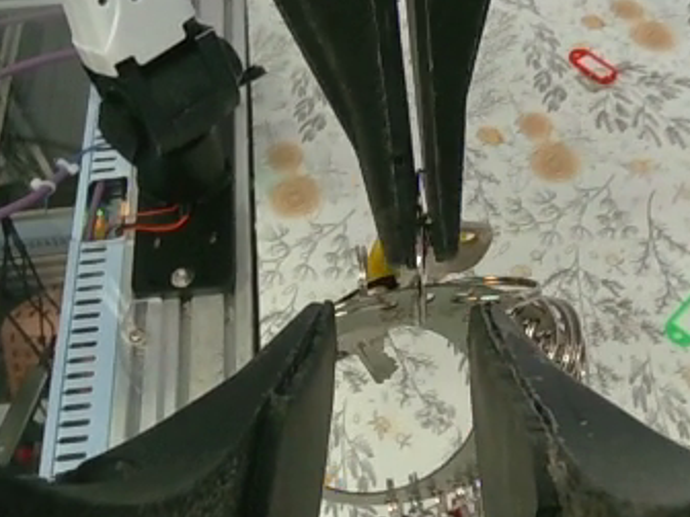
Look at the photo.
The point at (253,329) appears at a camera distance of 21.7 inches.
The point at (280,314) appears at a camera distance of 21.9 inches.
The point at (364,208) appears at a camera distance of 23.7 inches.
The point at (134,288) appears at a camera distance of 22.3 inches.
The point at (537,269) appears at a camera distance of 22.1 inches.
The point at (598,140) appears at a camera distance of 24.6 inches.
